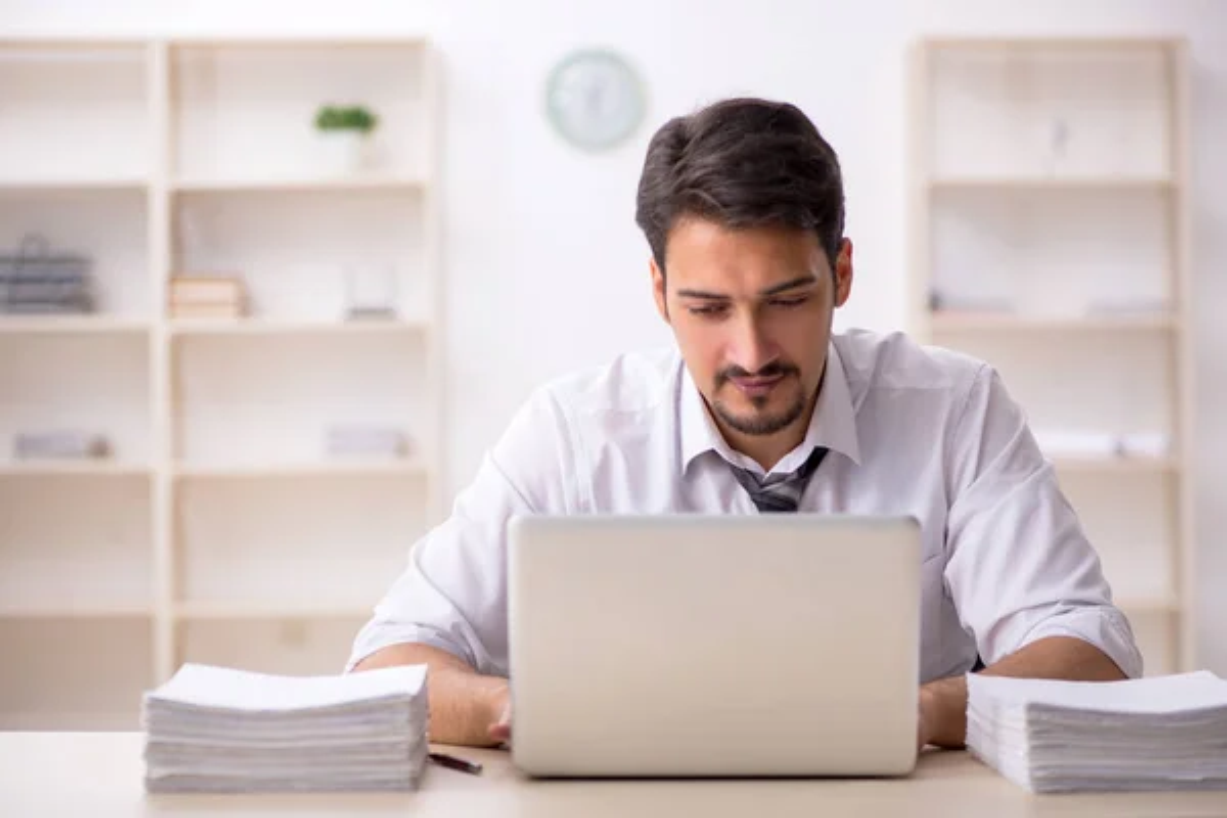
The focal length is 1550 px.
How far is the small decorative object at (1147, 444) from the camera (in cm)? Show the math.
Endpoints: (1115, 445), (1171, 446)
Real size ≈ 15.9 cm
Size in pixels = √((1171 - 1115)² + (446 - 445)²) = 56 px
Depth = focal length · real size / size in pixels = 1550 · 15.9 / 56 = 440.1 cm
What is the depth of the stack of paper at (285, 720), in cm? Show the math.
Endpoints: (142, 727), (426, 727)
Real size ≈ 23.7 cm
Size in pixels = 426 - 142 = 284 px
Depth = focal length · real size / size in pixels = 1550 · 23.7 / 284 = 129.3 cm
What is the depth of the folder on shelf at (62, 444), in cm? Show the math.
Endpoints: (12, 445), (111, 444)
Real size ≈ 28.7 cm
Size in pixels = √((111 - 12)² + (445 - 444)²) = 99 px
Depth = focal length · real size / size in pixels = 1550 · 28.7 / 99 = 449.3 cm
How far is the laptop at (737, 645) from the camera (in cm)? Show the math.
Endpoints: (509, 645), (919, 645)
Real size ≈ 32.9 cm
Size in pixels = 919 - 509 = 410 px
Depth = focal length · real size / size in pixels = 1550 · 32.9 / 410 = 124.4 cm
